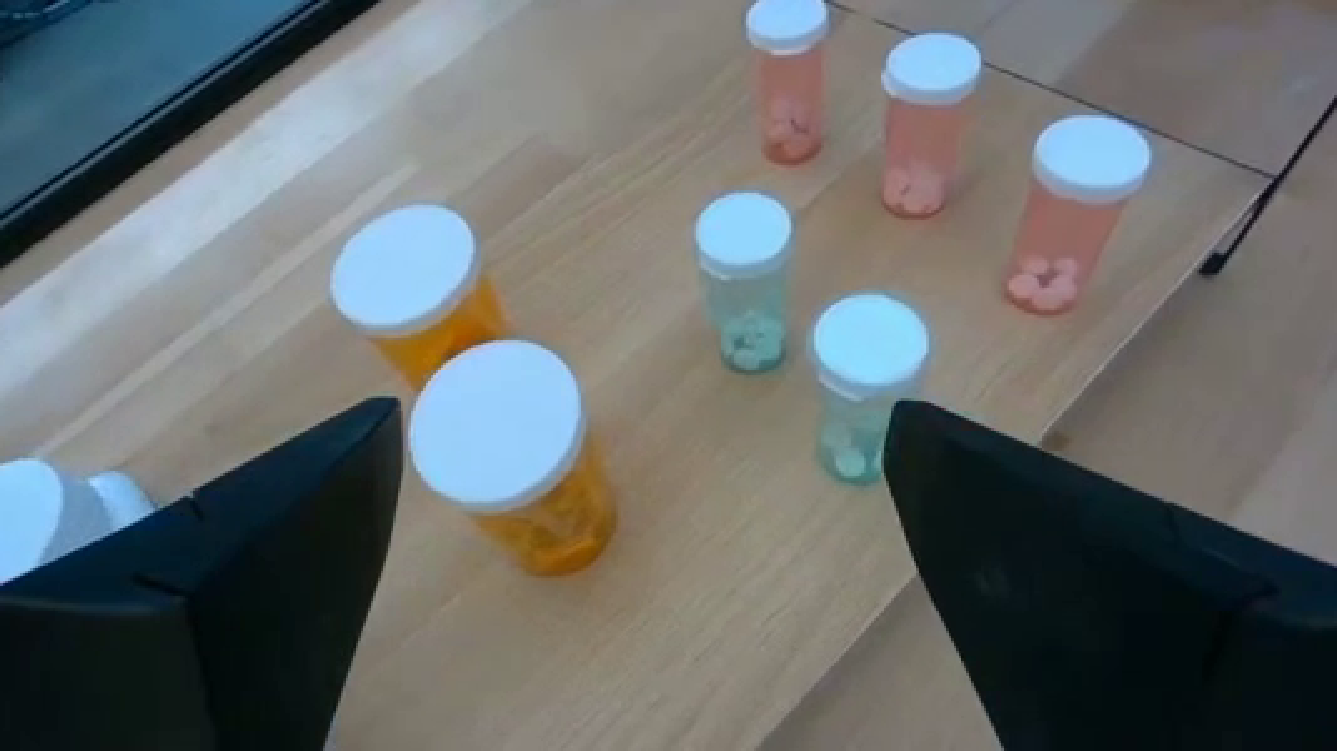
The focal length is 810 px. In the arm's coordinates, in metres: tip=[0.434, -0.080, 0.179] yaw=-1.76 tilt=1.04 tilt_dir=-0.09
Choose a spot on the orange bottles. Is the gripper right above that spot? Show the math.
Orange bottles: at (514, 459)
Where the gripper would land: (690, 702)
Gap right in the image: about -0.035 m
Gap up in the image: about 0.039 m
Image right, in the arm's axes = (cos(yaw), sin(yaw)) = (cos(-1.76), sin(-1.76)) = (-0.188, -0.982)
Image up, in the arm's axes = (-sin(yaw), cos(yaw)) = (0.982, -0.188)
Move = gap right * image right + gap up * image up = -0.035 * (-0.188, -0.982) + 0.039 * (0.982, -0.188) = (0.045, 0.027) m
New position = tip + move = (0.434, -0.080) + (0.045, 0.027) = (0.479, -0.053) m
Length of the move = sqrt(0.045^2 + 0.027^2) = 0.052 m
Lined up (within 0.02 m)? 0.052 >= 0.02, so no
